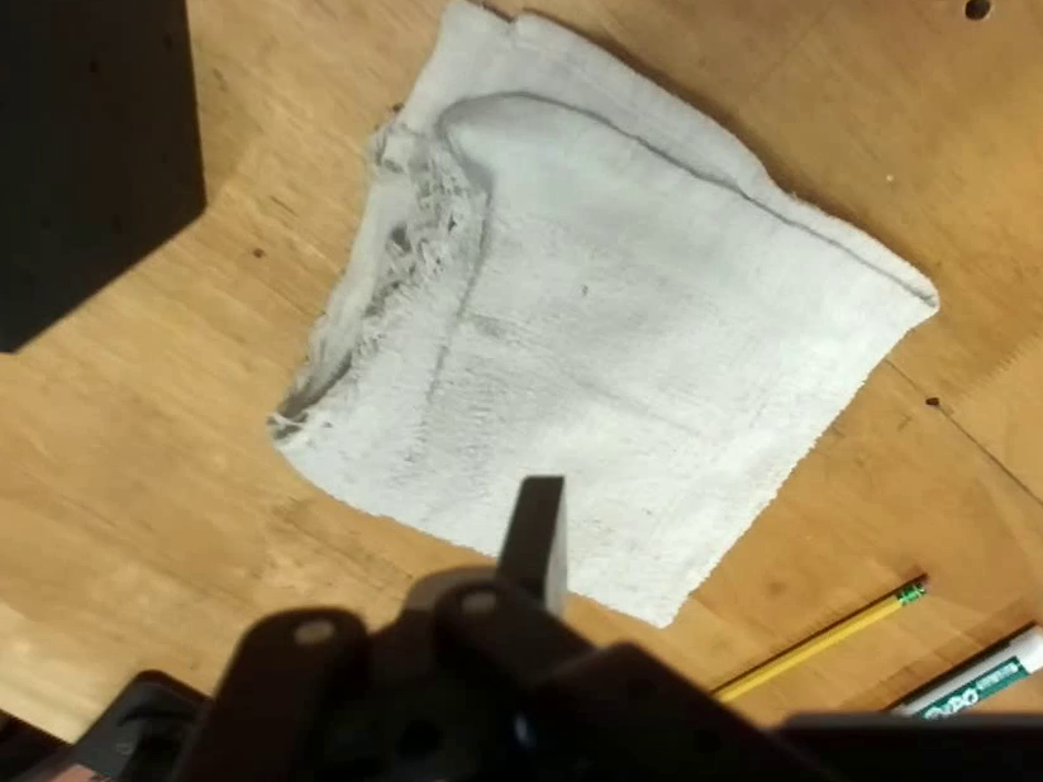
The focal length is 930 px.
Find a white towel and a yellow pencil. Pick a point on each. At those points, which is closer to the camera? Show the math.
White towel: pixel (613, 323), depth ≈ 38.6 cm
Yellow pencil: pixel (910, 592), depth ≈ 46.2 cm
Comparison: 38.6 < 46.2
Answer: white towel
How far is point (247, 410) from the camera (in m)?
0.415
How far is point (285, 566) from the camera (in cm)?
45.6
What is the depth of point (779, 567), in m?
0.460
